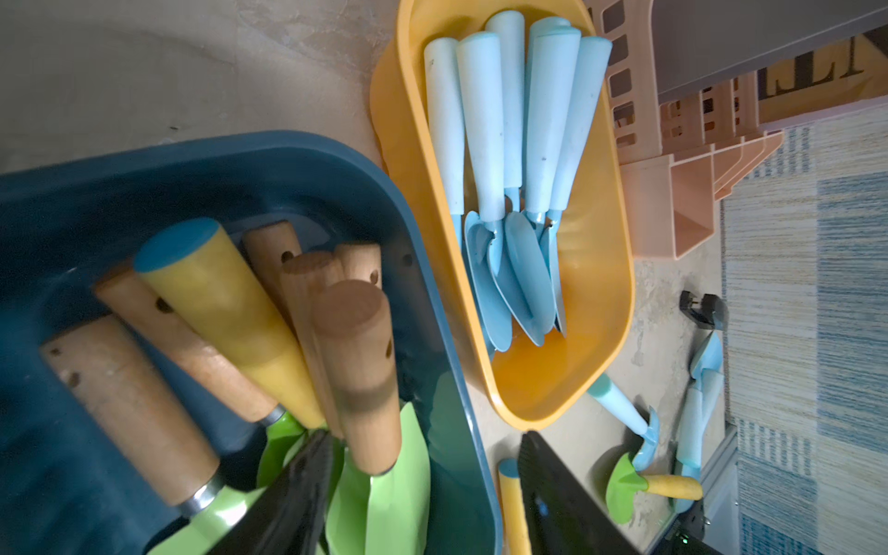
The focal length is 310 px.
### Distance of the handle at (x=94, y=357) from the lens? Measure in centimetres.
11 centimetres

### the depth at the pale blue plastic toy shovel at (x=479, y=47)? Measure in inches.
7 inches

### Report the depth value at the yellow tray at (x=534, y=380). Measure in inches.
9 inches

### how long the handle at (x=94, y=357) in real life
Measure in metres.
0.08 metres

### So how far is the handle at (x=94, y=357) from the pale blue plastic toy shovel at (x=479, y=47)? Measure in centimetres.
21 centimetres

